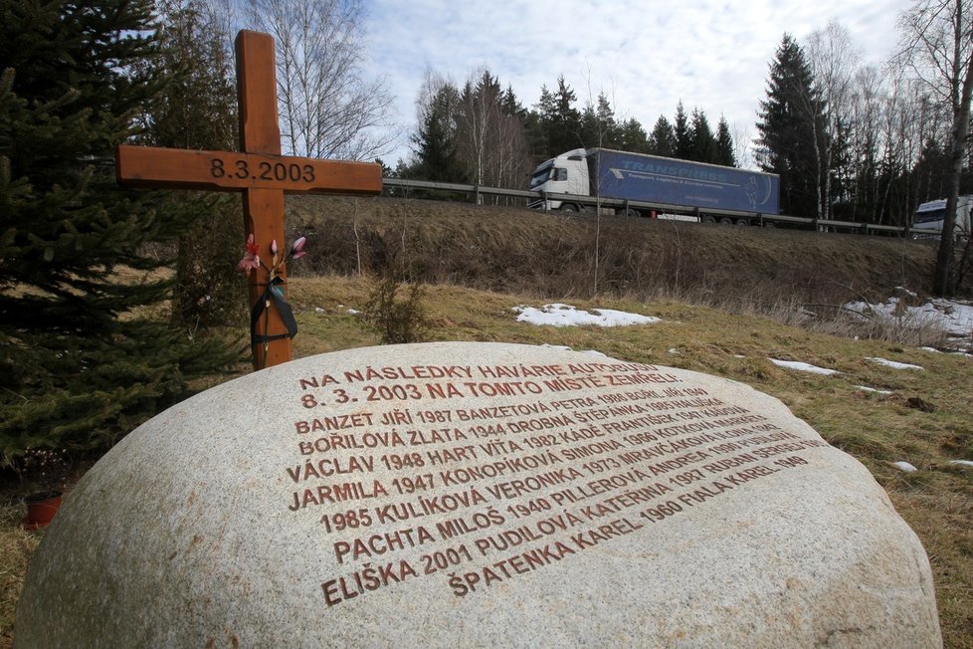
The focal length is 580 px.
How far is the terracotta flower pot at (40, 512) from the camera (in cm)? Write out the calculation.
Edges: (25, 502), (61, 502)
True size ≈ 19.1 cm
Size in the image = 61 - 25 = 36 px
Depth = focal length · true size / size in the image = 580 · 19.1 / 36 = 307.7 cm
